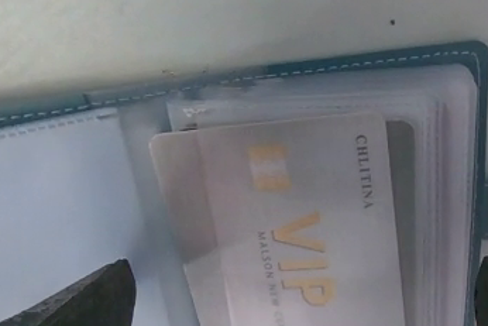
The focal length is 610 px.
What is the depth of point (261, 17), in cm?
14.4
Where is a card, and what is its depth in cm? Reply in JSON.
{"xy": [296, 174], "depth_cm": 13.8}
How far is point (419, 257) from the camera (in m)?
0.15
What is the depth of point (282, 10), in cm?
14.4
